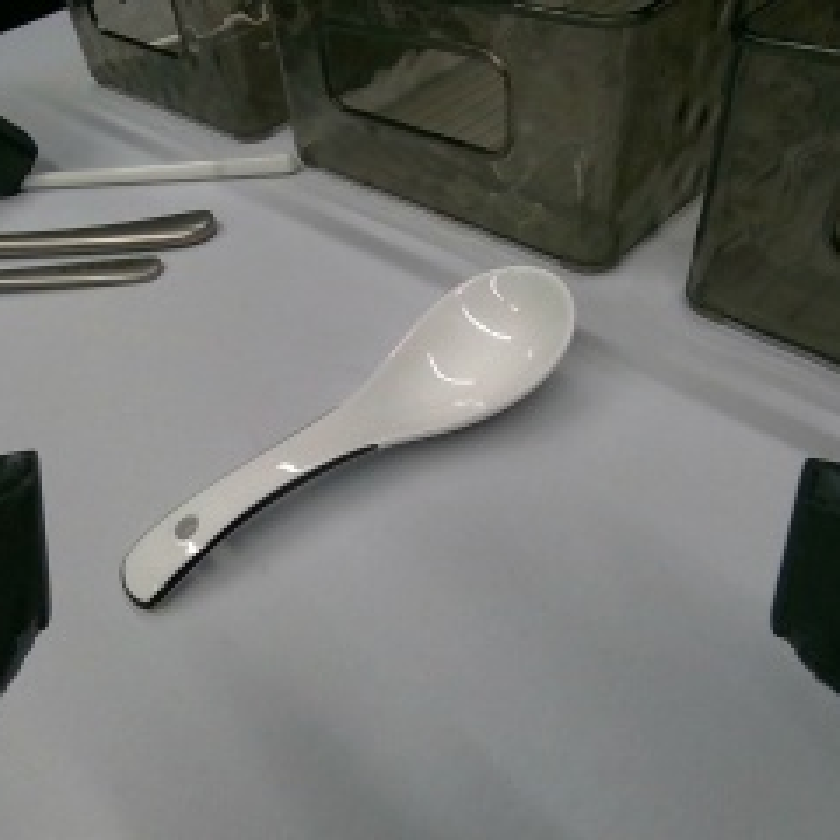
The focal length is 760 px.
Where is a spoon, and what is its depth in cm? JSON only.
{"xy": [477, 355], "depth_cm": 20.8}
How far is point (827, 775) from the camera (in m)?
0.130
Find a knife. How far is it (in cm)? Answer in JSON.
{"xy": [166, 232], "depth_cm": 29.0}
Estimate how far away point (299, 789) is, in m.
0.144
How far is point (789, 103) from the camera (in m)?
0.171
